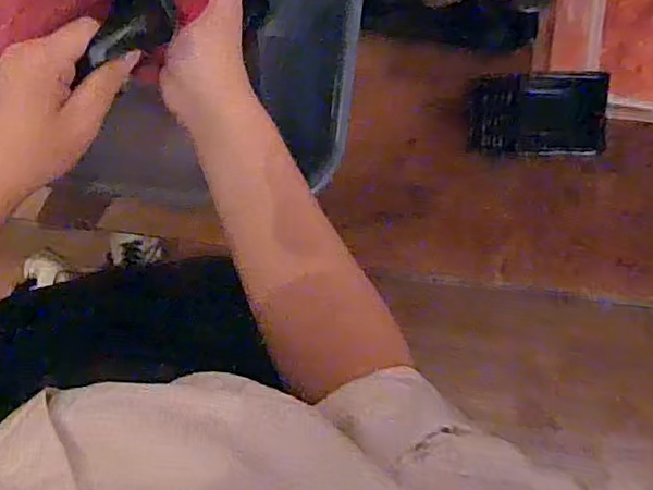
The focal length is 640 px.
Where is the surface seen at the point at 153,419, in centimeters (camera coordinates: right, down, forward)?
(-9.0, 8.7, 32.8)

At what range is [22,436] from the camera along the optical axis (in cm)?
32.9

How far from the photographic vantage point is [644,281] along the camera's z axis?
2.538ft

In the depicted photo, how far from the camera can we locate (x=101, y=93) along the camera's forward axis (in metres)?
0.335

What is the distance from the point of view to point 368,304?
1.346 ft

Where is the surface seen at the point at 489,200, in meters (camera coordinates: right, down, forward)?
(0.153, -0.049, 0.679)

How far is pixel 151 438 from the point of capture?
317mm

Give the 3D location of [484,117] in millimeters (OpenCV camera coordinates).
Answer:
(147, -129, 652)

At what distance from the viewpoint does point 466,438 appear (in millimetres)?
358

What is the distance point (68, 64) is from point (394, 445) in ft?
0.851

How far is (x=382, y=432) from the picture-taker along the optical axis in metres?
0.350

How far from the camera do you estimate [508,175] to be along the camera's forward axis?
66.0cm

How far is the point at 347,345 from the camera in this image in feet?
1.332
